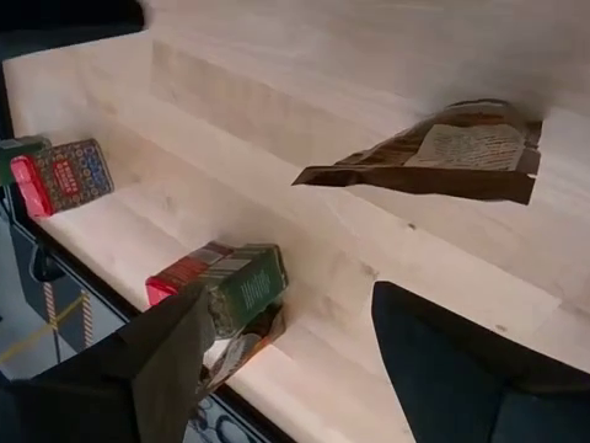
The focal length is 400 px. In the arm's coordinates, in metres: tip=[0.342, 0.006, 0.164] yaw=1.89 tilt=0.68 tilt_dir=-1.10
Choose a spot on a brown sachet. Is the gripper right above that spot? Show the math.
Brown sachet: at (466, 155)
Where the gripper would land: (462, 159)
Error right in the picture ≈ 0.017 m
Error up in the picture ≈ 0.023 m
Picture right, in the arm's axes = (cos(yaw), sin(yaw)) = (cos(1.89), sin(1.89)) = (-0.314, 0.949)
Picture up, in the arm's axes = (-sin(yaw), cos(yaw)) = (-0.949, -0.314)
Move = error right * picture right + error up * picture up = 0.017 * (-0.314, 0.949) + 0.023 * (-0.949, -0.314) = (-0.027, 0.009) m
Goal = tip + move = (0.342, 0.006) + (-0.027, 0.009) = (0.315, 0.015) m
Distance to move = sqrt((-0.027)^2 + 0.009^2) = 0.028 m
Lined up (within 0.02 m)? 0.028 >= 0.02, so no
